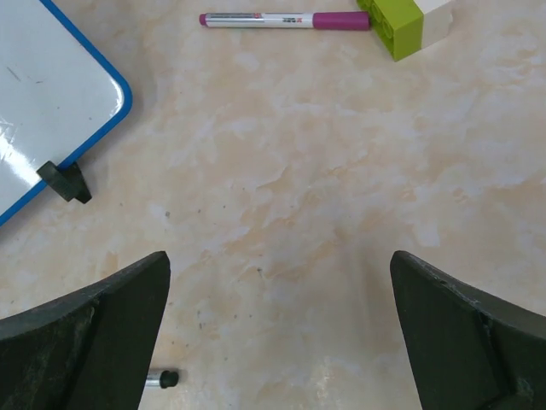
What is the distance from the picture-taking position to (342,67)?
26.4cm

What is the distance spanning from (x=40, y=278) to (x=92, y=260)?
4.9cm

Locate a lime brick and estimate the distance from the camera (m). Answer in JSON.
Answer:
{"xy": [396, 21], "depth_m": 0.225}

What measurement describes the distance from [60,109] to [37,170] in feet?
0.16

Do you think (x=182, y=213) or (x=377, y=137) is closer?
(x=377, y=137)

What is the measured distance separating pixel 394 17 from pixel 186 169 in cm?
17.6

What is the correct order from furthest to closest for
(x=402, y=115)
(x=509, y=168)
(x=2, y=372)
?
(x=402, y=115) → (x=509, y=168) → (x=2, y=372)

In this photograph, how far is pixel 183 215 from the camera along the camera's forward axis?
0.27m

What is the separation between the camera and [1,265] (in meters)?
0.31

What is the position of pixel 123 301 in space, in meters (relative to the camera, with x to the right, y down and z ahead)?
(-0.042, 0.027, 0.106)

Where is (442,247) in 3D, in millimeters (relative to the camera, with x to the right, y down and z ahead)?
(98, 24, 208)

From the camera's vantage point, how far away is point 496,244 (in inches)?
7.85

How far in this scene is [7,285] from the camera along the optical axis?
0.993 feet

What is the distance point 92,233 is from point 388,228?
0.22 m

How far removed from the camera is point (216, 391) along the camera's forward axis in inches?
8.88

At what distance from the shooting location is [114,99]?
284 mm

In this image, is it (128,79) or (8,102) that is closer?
(8,102)

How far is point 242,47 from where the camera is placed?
29.8cm

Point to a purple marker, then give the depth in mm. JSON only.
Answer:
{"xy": [287, 20], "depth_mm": 282}
